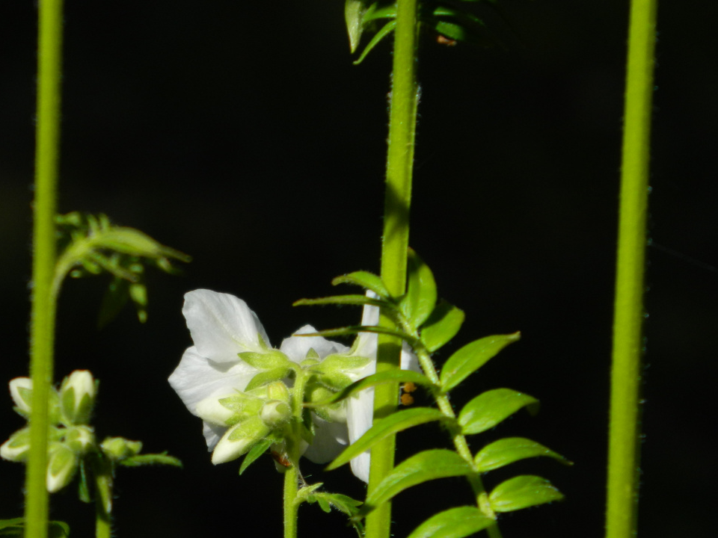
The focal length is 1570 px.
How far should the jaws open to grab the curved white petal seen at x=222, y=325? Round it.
1 cm

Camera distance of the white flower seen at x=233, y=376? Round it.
24 cm

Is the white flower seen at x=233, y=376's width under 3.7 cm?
yes

